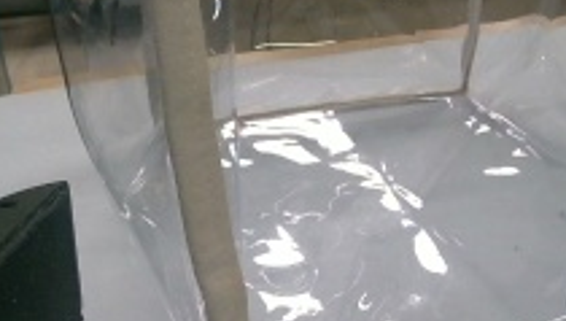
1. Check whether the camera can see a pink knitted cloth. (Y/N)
N
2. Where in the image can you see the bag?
(367,284)
